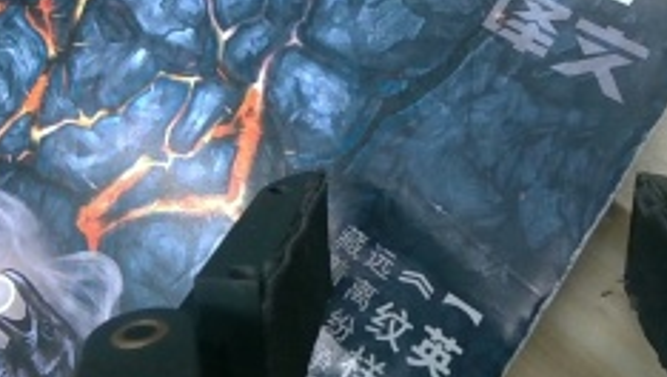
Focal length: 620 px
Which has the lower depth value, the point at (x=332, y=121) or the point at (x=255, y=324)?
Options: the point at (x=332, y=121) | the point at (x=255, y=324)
the point at (x=255, y=324)

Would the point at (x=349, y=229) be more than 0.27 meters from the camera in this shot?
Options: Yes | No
No

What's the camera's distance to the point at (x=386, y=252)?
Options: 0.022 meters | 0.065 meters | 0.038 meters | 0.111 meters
0.111 meters

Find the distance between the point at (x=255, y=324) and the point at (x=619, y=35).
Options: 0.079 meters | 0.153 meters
0.079 meters

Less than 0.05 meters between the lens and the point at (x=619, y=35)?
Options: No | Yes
No

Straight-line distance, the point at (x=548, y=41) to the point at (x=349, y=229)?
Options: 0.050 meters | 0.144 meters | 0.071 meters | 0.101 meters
0.050 meters

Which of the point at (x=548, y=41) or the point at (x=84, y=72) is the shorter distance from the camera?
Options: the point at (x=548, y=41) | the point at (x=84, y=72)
the point at (x=548, y=41)

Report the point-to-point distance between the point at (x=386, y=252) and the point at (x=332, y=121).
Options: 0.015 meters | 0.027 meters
0.027 meters

